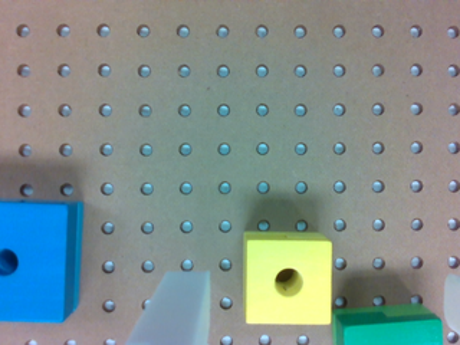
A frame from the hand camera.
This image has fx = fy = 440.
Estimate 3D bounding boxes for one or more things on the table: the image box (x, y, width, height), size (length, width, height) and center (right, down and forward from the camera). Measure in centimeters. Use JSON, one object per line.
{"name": "yellow block", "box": [244, 231, 88, 94], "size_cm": [5.0, 4.9, 3.1], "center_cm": [3.3, 6.1, 26.6]}

